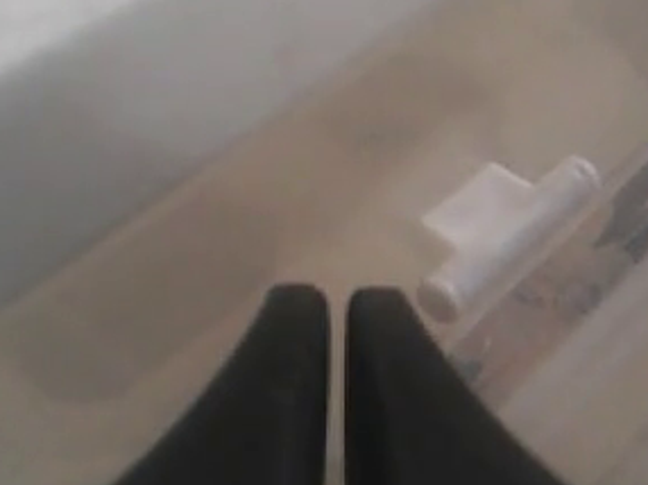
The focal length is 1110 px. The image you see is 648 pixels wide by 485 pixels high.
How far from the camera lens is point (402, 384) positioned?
101mm

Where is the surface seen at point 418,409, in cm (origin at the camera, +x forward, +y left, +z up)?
(9.7, -0.8, -1.4)

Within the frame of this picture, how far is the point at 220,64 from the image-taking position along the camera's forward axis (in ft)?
0.355

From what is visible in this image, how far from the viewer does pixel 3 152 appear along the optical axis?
95 millimetres

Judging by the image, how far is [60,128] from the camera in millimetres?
98

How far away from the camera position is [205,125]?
0.357ft

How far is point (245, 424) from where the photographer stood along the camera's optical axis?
9.5cm

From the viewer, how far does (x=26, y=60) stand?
0.095 meters

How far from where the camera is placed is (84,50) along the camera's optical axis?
0.098 metres

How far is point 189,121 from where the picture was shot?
0.353 feet

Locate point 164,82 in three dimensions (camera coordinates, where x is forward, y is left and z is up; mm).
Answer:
(104, 15, 15)

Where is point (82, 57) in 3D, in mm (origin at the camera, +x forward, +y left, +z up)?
(98, 21, 16)
